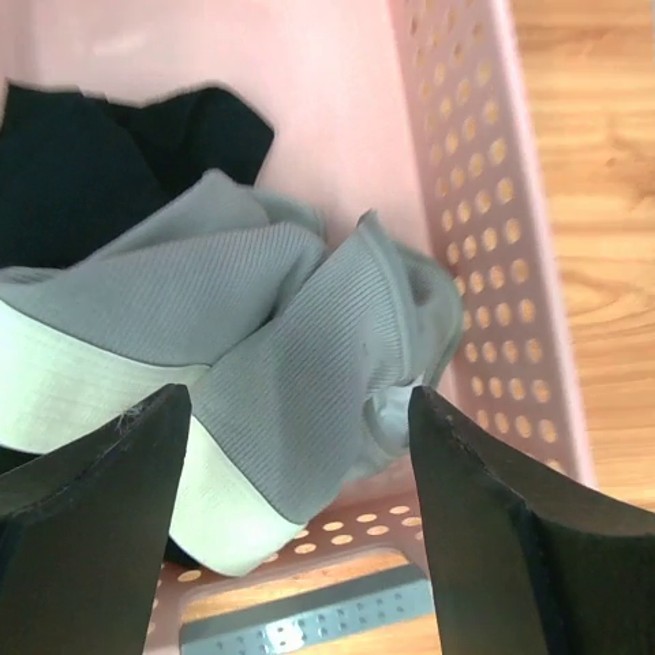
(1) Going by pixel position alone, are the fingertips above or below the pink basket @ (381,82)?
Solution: below
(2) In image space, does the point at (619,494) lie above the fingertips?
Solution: no
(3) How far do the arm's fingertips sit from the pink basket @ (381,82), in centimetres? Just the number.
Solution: 19.1
